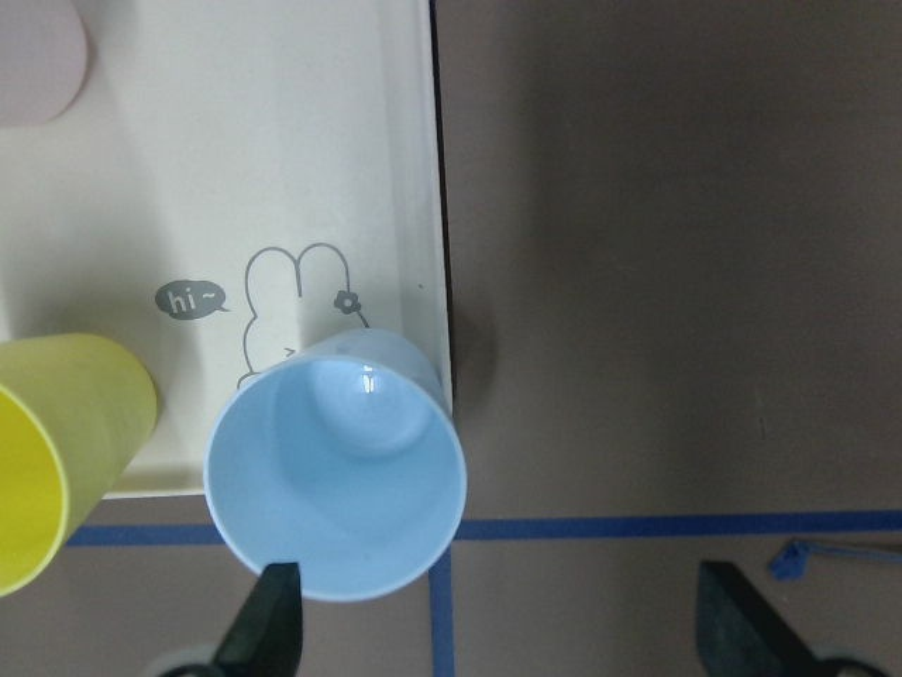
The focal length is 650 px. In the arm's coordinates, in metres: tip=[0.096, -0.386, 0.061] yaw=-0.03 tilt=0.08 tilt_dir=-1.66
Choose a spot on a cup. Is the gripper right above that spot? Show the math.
Cup: pixel (336, 471)
Spot straight below the gripper: (489, 445)
Gap right in the picture: about -0.057 m
Gap up in the picture: about -0.006 m
Picture right, in the arm's axes = (cos(yaw), sin(yaw)) = (cos(-0.03), sin(-0.03)) = (1.000, -0.030)
Picture up, in the arm's axes = (-sin(yaw), cos(yaw)) = (0.030, 1.000)
Move = gap right * picture right + gap up * picture up = -0.057 * (1.000, -0.030) + (-0.006) * (0.030, 1.000) = (-0.057, -0.004) m
Target = tip + move = (0.096, -0.386) + (-0.057, -0.004) = (0.039, -0.390) m
Length of the move = sqrt((-0.057)^2 + (-0.004)^2) = 0.057 m
Lined up (within 0.02 m)? 0.057 >= 0.02, so no
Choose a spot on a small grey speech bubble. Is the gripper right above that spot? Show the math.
Small grey speech bubble: pixel (186, 299)
Spot straight below the gripper: (489, 445)
Gap right in the picture: about -0.109 m
Gap up in the picture: about 0.059 m
Picture right, in the arm's axes = (cos(yaw), sin(yaw)) = (cos(-0.03), sin(-0.03)) = (1.000, -0.030)
Picture up, in the arm's axes = (-sin(yaw), cos(yaw)) = (0.030, 1.000)
Move = gap right * picture right + gap up * picture up = -0.109 * (1.000, -0.030) + 0.059 * (0.030, 1.000) = (-0.107, 0.062) m
Target = tip + move = (0.096, -0.386) + (-0.107, 0.062) = (-0.011, -0.324) m
Length of the move = sqrt((-0.107)^2 + 0.062^2) = 0.124 m
Lined up (within 0.02 m)? 0.124 >= 0.02, so no
